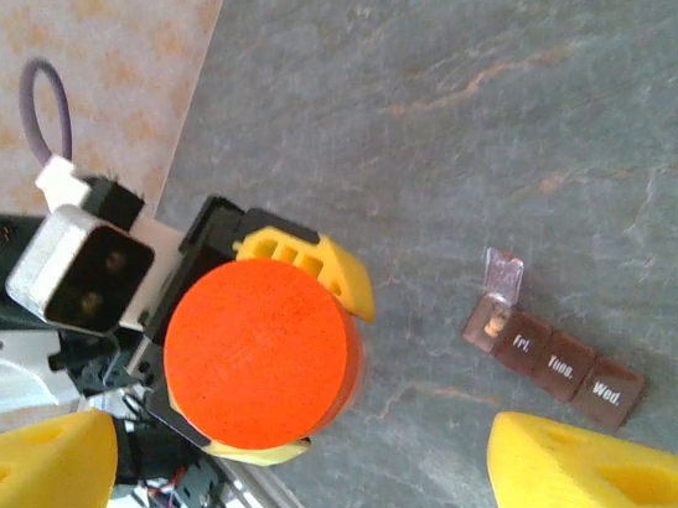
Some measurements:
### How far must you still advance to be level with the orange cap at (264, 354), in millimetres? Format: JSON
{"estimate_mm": 33}

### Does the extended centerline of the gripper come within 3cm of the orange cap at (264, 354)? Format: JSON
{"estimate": true}

